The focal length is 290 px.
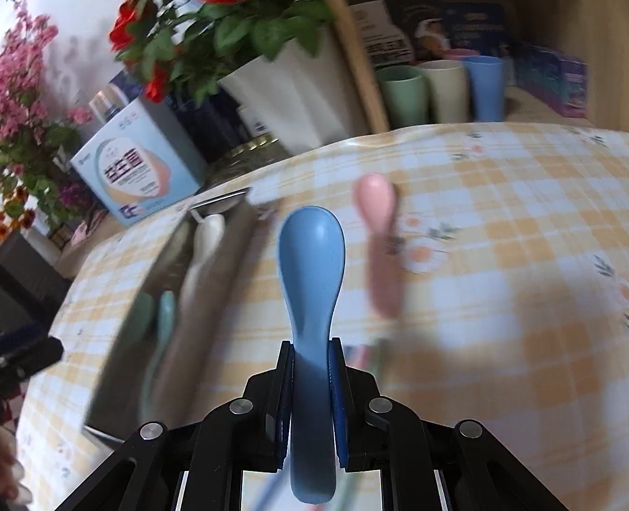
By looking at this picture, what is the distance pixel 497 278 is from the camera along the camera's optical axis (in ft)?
0.575

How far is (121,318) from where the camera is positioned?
30.8 cm

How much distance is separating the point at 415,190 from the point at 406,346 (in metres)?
0.163

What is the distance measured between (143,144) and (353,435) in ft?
1.906

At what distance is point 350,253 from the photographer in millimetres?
241

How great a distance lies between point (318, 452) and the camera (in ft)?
0.283

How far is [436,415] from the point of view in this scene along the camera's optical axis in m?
0.133

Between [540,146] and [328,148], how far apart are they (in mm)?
278

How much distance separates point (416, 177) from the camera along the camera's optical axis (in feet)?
0.924

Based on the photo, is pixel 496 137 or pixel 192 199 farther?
pixel 192 199

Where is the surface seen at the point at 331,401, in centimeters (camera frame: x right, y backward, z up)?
(0.6, -9.8, -5.4)

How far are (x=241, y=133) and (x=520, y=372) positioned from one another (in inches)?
26.39

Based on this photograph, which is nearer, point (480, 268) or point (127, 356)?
point (480, 268)

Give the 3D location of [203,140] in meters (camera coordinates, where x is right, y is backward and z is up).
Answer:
(-0.243, -0.579, 0.260)

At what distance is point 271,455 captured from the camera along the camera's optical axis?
2.35 inches

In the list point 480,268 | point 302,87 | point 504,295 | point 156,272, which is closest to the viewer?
point 504,295

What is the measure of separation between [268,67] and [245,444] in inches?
13.77

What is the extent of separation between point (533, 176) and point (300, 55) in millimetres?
284

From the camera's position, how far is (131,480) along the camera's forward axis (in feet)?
0.136

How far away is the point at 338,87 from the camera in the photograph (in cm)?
33.1

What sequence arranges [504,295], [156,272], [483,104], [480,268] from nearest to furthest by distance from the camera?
1. [504,295]
2. [480,268]
3. [156,272]
4. [483,104]

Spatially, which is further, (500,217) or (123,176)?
(123,176)

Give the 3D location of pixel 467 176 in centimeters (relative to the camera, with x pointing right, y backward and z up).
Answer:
(15.4, -25.9, 8.3)
